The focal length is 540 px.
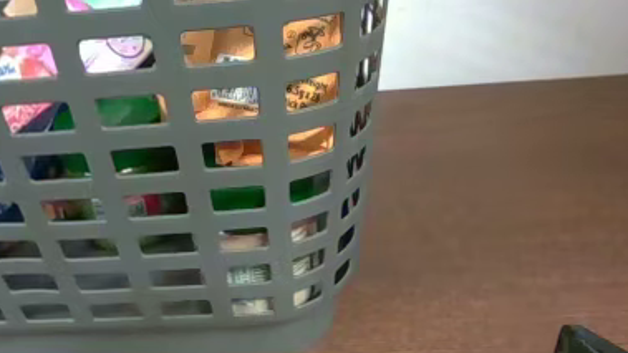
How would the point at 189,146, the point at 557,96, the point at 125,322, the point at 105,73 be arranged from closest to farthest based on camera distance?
the point at 105,73, the point at 189,146, the point at 125,322, the point at 557,96

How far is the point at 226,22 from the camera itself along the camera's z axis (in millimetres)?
178

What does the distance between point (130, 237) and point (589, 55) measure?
1.836ft

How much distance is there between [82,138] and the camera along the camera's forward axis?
0.665 ft

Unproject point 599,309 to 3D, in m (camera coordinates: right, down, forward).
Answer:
(0.167, 0.078, 0.331)

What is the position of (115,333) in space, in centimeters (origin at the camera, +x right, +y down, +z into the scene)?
(-10.9, 8.6, 28.8)

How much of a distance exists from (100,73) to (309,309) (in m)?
0.162

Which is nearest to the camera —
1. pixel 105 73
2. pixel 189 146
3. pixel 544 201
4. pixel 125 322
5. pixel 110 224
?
pixel 105 73

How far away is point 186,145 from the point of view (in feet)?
0.679

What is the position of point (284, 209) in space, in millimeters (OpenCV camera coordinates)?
(-13, 14, 234)

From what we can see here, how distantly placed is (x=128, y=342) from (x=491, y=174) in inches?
12.39

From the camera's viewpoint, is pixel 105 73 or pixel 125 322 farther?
pixel 125 322

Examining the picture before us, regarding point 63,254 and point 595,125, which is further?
point 595,125

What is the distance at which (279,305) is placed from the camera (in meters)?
0.274

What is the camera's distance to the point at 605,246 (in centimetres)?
38.0

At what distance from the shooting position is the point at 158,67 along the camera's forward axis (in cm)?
18.6

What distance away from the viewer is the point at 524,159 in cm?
47.9

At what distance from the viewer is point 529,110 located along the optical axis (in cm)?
56.1

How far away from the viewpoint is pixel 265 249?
246mm

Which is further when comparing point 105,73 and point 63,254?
point 63,254

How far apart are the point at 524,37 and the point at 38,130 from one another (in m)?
0.530

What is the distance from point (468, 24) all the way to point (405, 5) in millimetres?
72

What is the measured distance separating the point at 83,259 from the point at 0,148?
0.067m
